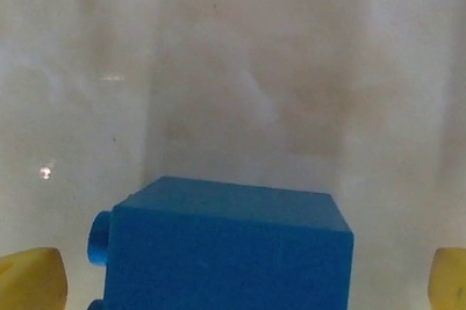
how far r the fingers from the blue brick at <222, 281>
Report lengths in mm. 24 mm
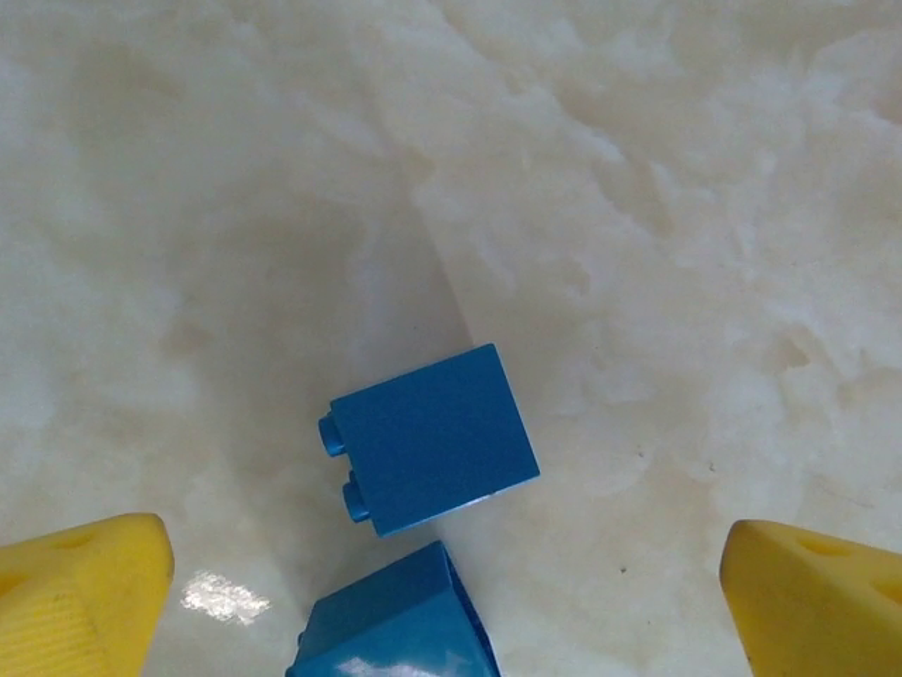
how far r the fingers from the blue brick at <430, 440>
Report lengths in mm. 30 mm
